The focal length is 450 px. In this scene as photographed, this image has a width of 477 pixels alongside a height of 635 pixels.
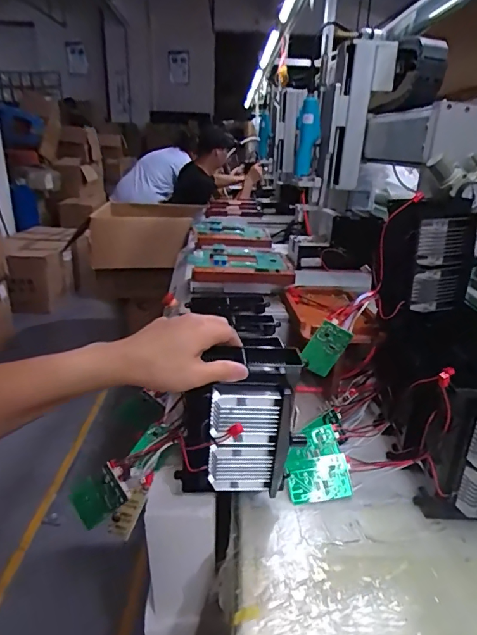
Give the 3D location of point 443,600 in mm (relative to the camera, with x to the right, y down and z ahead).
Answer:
(217, 301, 456)

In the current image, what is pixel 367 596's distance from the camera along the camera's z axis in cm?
46.1

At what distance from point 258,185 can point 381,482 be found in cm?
249.7

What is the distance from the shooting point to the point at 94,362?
40.8 cm

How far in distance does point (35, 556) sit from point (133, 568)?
310 mm

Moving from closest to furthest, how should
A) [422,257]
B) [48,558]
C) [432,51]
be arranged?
[422,257] → [432,51] → [48,558]

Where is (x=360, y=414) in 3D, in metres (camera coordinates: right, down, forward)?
(0.203, 0.162, 0.734)

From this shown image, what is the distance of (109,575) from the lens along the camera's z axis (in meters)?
1.333

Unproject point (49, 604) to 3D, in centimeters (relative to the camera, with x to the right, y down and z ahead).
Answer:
(-54.0, 81.9, 124.7)

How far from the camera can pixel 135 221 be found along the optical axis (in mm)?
2232

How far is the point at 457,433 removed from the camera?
520 millimetres

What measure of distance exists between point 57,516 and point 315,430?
1.207 meters

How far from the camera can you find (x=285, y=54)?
2.553 metres

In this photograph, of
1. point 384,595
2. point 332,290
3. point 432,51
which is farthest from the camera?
point 332,290

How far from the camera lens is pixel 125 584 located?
1.310 meters

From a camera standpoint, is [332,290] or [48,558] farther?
[48,558]

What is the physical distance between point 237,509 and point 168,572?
0.461ft

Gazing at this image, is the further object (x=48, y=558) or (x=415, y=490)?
(x=48, y=558)

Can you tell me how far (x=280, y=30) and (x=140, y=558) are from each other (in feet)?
7.892

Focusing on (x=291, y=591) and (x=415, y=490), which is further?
(x=415, y=490)

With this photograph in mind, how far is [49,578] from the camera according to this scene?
1.314m

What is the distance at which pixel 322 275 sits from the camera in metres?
1.054

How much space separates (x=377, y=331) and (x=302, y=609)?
0.438 m
